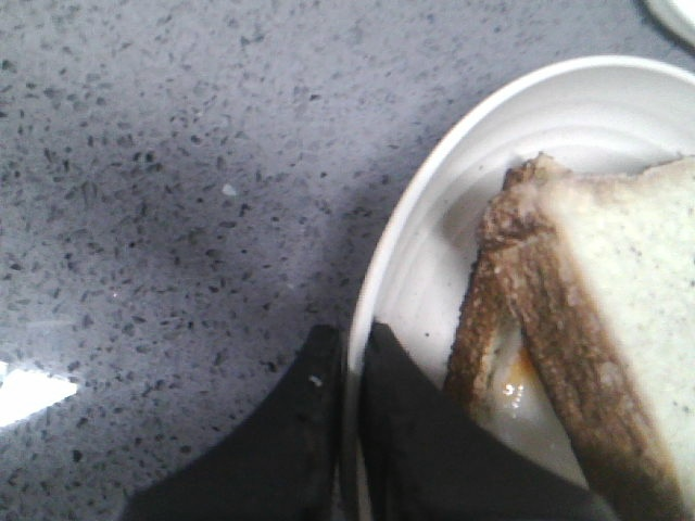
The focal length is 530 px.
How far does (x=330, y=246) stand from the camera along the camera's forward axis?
14.3 centimetres

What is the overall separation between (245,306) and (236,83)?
5.7cm

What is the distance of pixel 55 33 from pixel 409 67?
91 mm

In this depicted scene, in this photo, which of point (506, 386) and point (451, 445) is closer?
point (451, 445)

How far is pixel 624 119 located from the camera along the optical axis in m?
0.158

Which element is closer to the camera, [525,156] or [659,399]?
[659,399]

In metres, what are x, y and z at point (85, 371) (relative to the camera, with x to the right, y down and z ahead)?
(-0.058, 0.030, 0.120)

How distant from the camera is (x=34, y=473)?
115 mm

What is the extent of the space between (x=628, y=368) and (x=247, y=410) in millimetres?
85

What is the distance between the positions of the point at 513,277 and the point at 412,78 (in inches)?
2.74

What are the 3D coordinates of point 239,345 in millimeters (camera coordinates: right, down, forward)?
(-27, 27, 133)

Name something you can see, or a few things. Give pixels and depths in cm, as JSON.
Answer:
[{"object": "bread", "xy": [624, 294], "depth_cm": 11.2}, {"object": "fried egg", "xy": [520, 389], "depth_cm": 12.7}]

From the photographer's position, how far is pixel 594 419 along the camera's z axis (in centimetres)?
10.8

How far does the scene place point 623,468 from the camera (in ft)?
0.344

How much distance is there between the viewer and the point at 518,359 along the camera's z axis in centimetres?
12.8

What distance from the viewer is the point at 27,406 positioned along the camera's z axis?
0.115m

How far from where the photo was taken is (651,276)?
0.116m

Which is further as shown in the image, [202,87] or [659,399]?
[202,87]
